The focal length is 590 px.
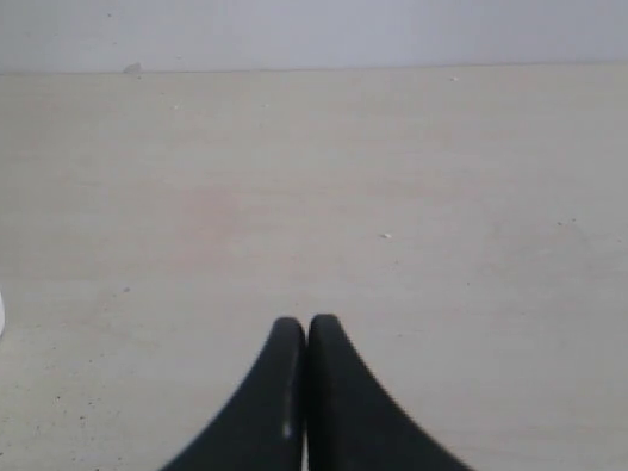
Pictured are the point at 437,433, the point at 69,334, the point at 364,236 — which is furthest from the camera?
the point at 364,236

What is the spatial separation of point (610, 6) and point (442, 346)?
486mm

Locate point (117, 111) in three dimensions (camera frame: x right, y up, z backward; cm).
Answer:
(-20.3, 12.8, -60.0)

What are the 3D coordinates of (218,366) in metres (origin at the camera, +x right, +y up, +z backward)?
(-0.055, -0.075, -0.343)

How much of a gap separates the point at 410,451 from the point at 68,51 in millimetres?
697

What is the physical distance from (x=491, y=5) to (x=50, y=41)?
1.608 ft

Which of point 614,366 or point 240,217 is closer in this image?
point 614,366

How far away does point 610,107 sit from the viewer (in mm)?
584

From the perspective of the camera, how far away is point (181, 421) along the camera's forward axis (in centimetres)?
31.6

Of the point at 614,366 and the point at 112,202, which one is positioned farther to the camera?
the point at 112,202

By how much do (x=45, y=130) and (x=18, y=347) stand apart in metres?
0.286

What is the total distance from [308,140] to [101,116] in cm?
21.7

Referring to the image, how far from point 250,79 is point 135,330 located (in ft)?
1.240

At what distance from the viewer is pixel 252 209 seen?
1.515ft

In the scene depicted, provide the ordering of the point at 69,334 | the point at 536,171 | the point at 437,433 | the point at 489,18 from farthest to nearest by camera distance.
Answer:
1. the point at 489,18
2. the point at 536,171
3. the point at 69,334
4. the point at 437,433

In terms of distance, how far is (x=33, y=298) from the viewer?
1.274 feet

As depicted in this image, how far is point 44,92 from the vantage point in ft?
2.099

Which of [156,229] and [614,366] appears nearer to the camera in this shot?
[614,366]

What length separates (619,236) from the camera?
428 millimetres

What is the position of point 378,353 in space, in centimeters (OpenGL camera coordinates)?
(3.7, -6.8, -34.8)

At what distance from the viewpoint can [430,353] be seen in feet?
1.139

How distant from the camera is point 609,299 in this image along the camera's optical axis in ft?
1.242

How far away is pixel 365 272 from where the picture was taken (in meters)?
0.402
